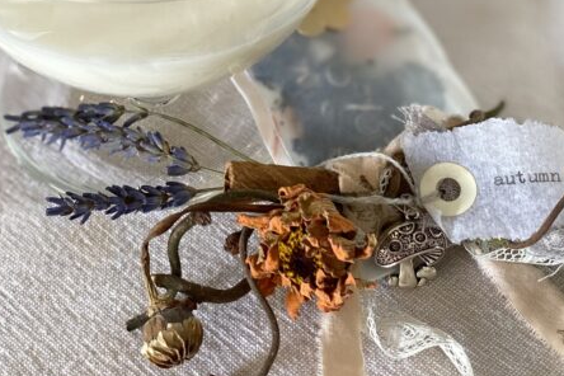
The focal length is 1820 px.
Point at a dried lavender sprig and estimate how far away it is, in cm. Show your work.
Pixel: (102, 132)
Endpoints: (8, 114), (200, 167)
Span in pixels = √((200 - 8)² + (167 - 114)²) = 199 px
True span ≈ 4.0 cm
Depth = focal length · true span / span in pixels = 1820 · 4.0 / 199 = 36.6 cm
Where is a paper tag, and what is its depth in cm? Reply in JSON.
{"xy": [520, 179], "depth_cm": 35.0}
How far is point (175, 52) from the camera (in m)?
0.353
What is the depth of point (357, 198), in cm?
35.3
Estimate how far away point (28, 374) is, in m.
0.357
